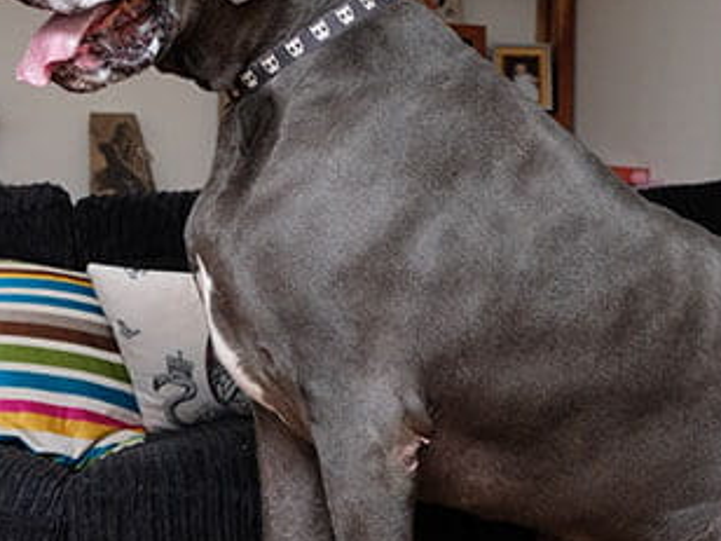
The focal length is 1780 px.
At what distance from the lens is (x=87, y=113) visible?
6.70 metres

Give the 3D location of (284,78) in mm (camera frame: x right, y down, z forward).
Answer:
(-83, -209, 1969)

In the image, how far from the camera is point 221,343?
79.5 inches

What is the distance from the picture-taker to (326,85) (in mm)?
1955

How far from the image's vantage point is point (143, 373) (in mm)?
2817

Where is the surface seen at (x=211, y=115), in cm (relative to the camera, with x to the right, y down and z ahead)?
(-57, -59, 690)

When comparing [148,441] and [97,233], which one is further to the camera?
[97,233]

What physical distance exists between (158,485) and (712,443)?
0.83 meters

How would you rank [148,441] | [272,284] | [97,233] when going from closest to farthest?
[272,284], [148,441], [97,233]

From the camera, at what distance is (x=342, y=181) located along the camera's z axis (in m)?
1.90

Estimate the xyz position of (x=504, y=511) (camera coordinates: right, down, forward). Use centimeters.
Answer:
(17, 29, 209)

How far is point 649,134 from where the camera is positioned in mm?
6183

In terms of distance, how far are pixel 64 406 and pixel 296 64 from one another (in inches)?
39.5

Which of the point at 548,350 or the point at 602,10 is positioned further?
the point at 602,10

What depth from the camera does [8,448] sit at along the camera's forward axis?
266cm

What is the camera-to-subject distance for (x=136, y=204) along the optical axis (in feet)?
10.5

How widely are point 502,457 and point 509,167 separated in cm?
34

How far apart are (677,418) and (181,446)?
82cm

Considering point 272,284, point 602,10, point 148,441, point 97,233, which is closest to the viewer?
point 272,284

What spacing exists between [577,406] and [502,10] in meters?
5.49

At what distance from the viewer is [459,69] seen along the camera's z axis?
200cm

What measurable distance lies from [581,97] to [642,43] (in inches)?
31.1
